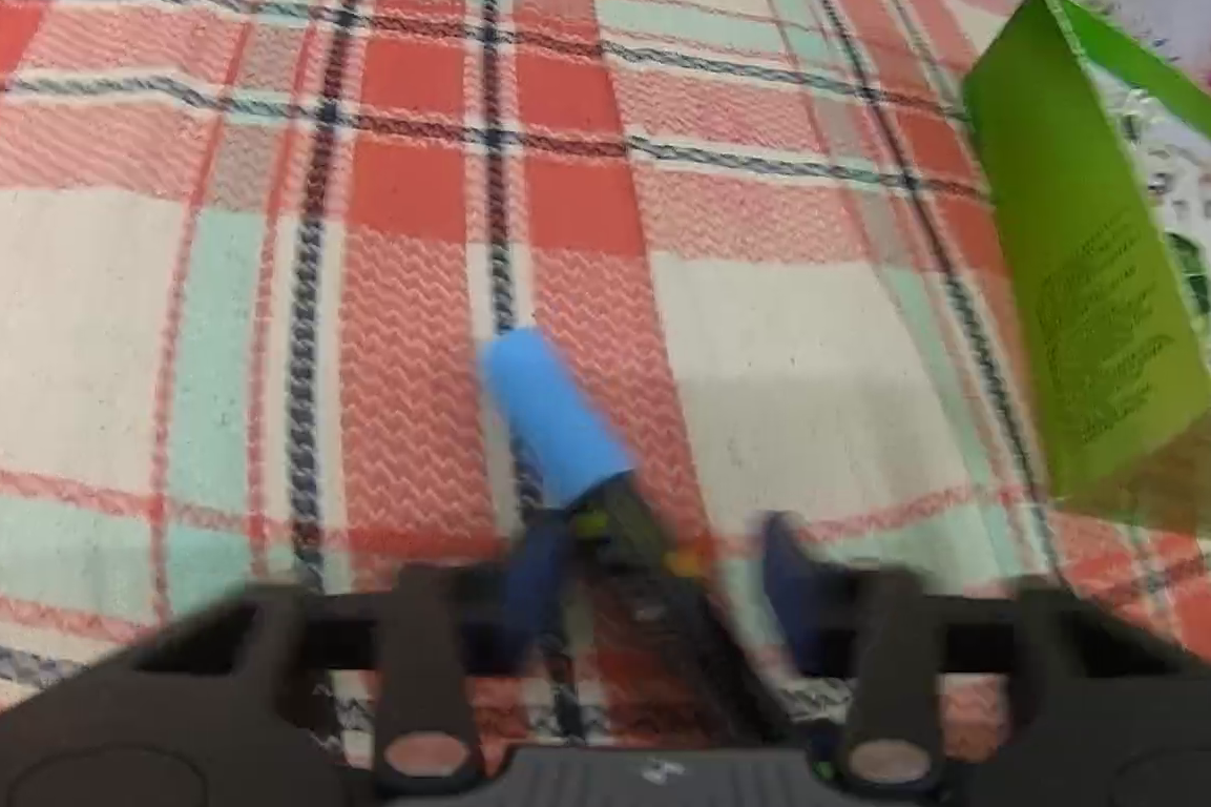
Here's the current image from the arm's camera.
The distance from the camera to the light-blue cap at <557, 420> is 153 mm.
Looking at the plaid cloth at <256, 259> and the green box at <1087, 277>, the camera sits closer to the plaid cloth.
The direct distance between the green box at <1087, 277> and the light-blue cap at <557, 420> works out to 169 mm.
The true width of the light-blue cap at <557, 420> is 18 mm.
